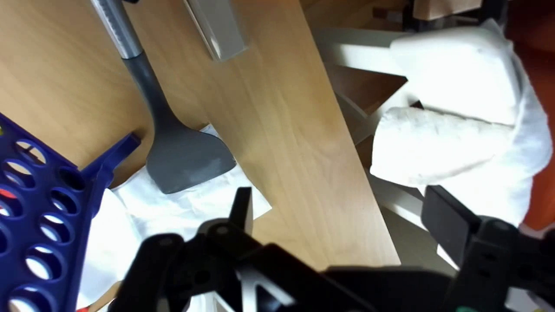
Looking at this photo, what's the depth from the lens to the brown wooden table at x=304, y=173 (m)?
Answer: about 0.445 metres
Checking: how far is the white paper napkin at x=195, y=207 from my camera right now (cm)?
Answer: about 41.3 centimetres
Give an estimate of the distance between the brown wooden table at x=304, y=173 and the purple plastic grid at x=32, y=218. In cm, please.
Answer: about 30.7 centimetres
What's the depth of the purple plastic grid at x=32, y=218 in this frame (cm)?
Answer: about 21.2 centimetres
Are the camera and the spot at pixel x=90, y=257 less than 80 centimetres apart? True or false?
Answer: true
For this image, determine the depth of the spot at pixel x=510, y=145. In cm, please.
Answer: about 29.1 centimetres
